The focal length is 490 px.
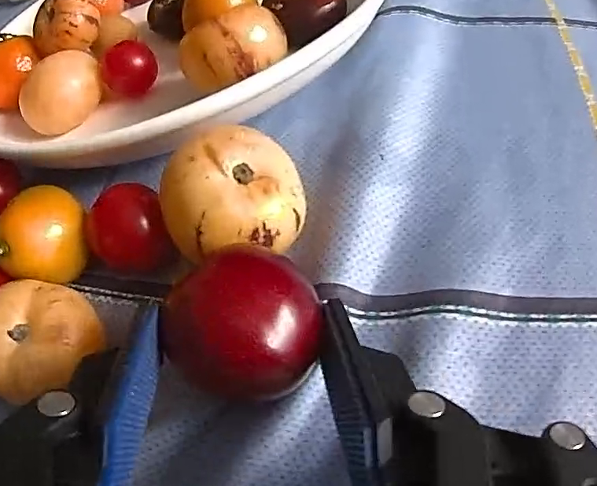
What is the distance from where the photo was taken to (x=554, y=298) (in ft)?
0.433

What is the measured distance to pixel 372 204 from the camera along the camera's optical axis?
16.4 cm

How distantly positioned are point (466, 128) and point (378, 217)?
0.057 m

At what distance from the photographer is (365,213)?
0.161 m

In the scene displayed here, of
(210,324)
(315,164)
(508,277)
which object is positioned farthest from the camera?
(315,164)

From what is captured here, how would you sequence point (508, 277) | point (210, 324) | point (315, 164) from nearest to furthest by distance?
point (210, 324)
point (508, 277)
point (315, 164)

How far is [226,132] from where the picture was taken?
0.149 metres

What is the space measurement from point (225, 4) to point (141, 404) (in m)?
0.180

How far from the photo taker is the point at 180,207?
0.138m

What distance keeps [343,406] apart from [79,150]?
124 millimetres

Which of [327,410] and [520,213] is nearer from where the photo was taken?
[327,410]

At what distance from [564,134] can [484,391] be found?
0.108 m

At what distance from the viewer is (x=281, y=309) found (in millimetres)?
110

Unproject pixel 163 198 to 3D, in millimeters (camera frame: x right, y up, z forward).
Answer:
(-41, 13, 143)

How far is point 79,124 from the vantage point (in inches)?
8.24

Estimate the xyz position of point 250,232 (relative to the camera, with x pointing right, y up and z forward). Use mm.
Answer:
(-14, 3, 137)

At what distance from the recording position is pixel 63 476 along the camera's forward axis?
0.204ft

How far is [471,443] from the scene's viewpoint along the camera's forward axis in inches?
2.78

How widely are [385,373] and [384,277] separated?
6.0 centimetres

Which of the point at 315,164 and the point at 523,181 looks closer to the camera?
the point at 523,181

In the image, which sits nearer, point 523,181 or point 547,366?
point 547,366

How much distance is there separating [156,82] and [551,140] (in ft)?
0.605

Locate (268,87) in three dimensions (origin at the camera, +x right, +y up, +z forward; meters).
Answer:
(-0.010, 0.053, 0.158)
